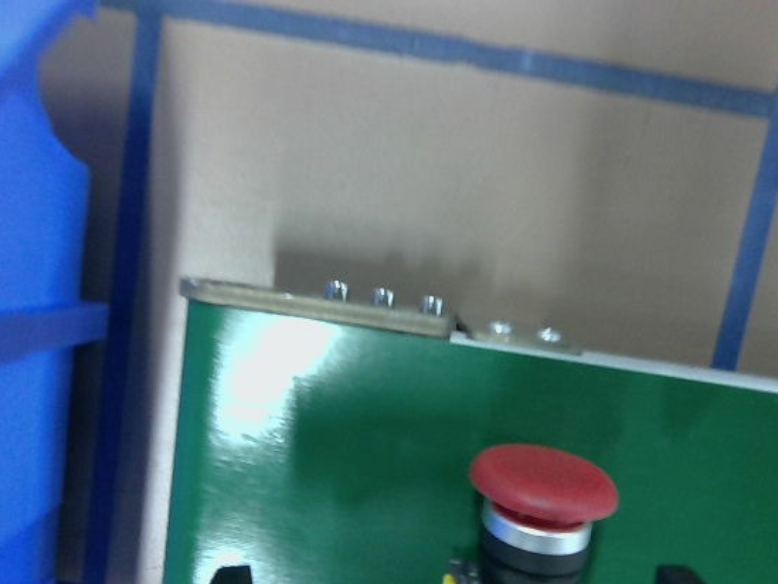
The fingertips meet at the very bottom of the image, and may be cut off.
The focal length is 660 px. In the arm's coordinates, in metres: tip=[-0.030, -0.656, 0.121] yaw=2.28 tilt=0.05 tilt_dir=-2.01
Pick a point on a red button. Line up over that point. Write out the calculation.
Red button: pixel (544, 488)
Where the gripper would land: (453, 522)
Offset right in the picture ≈ 0.025 m
Offset up in the picture ≈ 0.015 m
Picture right, in the arm's axes = (cos(yaw), sin(yaw)) = (cos(2.28), sin(2.28)) = (-0.651, 0.759)
Picture up, in the arm's axes = (-sin(yaw), cos(yaw)) = (-0.759, -0.651)
Move = offset right · picture right + offset up · picture up = 0.025 · (-0.651, 0.759) + 0.015 · (-0.759, -0.651) = (-0.028, 0.009) m
Goal = tip + move = (-0.030, -0.656) + (-0.028, 0.009) = (-0.058, -0.647) m
Length of the move = √((-0.028)² + 0.009²) = 0.029 m
Lined up before moving (within 0.02 m)? 0.029 ≥ 0.02, so no
